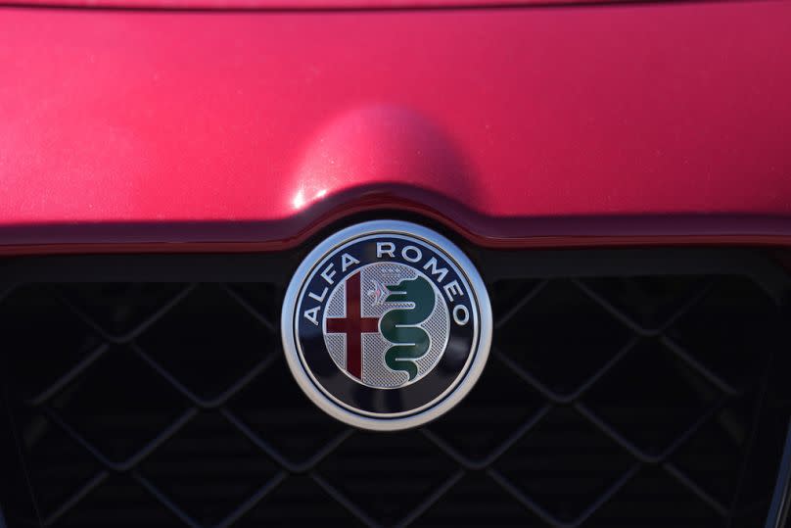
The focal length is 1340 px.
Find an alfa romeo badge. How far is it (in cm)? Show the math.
Pixel: (387, 324)
Opposite edges: (287, 356), (487, 295)
Size in the image = √((487 − 287)² + (356 − 295)²) = 209 px
True size ≈ 7.4 cm
Distance from the camera = focal length × true size / size in the image = 1340 × 7.4 / 209 = 47.4 cm
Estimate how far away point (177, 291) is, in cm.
50.2
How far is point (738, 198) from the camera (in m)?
0.477
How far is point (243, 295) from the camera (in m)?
0.504
